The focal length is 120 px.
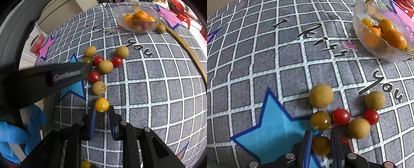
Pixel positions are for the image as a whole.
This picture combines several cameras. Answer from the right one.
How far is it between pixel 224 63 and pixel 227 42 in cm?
5.4

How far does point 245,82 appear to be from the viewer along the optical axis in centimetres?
15.5

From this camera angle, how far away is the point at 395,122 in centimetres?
13.7

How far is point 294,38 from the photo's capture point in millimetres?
184

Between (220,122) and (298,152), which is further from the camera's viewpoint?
(220,122)

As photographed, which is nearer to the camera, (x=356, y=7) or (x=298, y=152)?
(x=298, y=152)

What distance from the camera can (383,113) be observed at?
142mm

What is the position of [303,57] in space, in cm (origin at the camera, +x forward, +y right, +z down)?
(17.0, -1.0, -3.9)

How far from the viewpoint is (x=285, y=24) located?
7.86 inches

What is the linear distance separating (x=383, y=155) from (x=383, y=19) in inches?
9.83

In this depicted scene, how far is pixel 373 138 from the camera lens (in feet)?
0.422

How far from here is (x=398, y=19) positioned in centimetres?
16.9

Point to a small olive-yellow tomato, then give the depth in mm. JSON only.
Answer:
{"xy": [321, 145], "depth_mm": 111}

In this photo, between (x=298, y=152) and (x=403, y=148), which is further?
(x=403, y=148)

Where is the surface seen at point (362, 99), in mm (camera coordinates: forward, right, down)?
(149, 70, 20)

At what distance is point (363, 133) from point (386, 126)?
0.172 feet

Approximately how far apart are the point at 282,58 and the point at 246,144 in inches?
4.99

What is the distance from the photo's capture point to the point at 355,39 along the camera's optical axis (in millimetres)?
191

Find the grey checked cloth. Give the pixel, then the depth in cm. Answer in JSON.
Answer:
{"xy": [252, 95], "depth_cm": 14.8}
